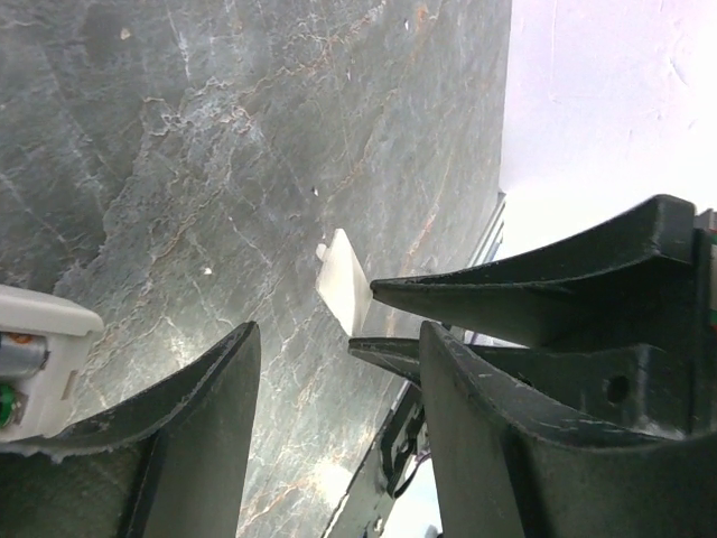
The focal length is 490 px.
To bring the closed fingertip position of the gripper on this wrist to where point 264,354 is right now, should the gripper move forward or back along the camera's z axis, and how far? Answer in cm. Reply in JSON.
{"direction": "forward", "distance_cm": 5.8}

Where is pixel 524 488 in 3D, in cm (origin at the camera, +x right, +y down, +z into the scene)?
(2.2, 2.9, 6.3)

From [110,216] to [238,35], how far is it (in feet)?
0.243

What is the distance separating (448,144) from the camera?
15.11 inches

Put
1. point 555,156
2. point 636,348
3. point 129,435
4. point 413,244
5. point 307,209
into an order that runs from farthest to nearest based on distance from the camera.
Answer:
1. point 555,156
2. point 413,244
3. point 307,209
4. point 636,348
5. point 129,435

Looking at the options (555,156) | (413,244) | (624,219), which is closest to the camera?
(624,219)

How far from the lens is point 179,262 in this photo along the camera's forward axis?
15.3 centimetres

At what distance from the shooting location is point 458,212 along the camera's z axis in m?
0.453

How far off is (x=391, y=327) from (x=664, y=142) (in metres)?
0.419

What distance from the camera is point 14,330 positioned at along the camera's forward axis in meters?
0.090

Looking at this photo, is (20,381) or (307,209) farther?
(307,209)

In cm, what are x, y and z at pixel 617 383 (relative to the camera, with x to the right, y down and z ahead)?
(6.6, 2.9, 12.5)

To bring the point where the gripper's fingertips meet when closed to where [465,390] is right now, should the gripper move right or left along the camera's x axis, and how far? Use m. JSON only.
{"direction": "right", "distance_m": 0.027}

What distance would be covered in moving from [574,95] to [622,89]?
0.155ft

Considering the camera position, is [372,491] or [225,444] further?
[372,491]

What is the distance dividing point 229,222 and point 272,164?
0.031 meters

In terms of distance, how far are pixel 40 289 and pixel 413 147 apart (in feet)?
0.813

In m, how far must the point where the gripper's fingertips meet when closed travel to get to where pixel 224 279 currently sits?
0.052

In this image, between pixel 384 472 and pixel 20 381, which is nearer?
pixel 20 381

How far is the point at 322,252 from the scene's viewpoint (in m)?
0.235

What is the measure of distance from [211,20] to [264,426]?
0.540 feet

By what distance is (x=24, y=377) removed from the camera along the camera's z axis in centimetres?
9.7

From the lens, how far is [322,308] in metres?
0.247

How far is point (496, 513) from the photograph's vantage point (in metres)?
0.074

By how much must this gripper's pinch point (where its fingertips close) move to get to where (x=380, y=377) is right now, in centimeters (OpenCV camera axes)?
(2.2, 5.9, 19.9)

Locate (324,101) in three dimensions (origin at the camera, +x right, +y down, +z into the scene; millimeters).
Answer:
(-15, -73, 211)

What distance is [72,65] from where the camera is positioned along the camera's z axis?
11.0 centimetres
